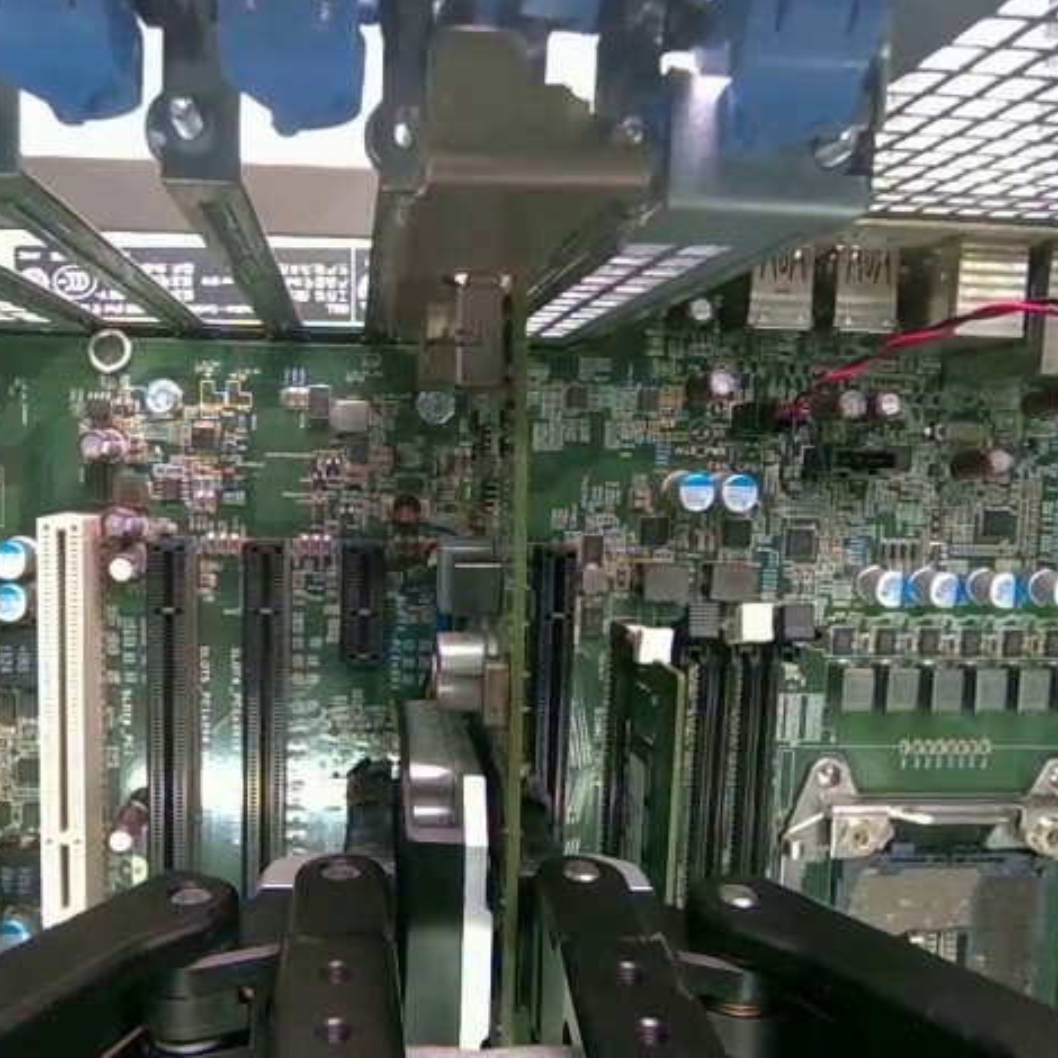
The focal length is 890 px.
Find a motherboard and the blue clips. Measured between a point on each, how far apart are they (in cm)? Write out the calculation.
Motherboard: at (311, 431), depth ≈ 19.1 cm
Blue clips: at (287, 46), depth ≈ 7.0 cm
Difference in the image plane ≈ 2.0 cm
Depth difference = 19.1 - 7.0 = 12.1 cm
Total distance = sqrt(difference in the image plane^2 + depth difference^2) = sqrt(2.0^2 + 12.1^2) = 12.3 cm
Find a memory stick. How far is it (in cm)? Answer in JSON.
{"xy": [647, 741], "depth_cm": 18.1}
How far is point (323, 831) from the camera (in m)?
0.20
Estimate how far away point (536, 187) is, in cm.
8.7
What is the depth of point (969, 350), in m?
0.18
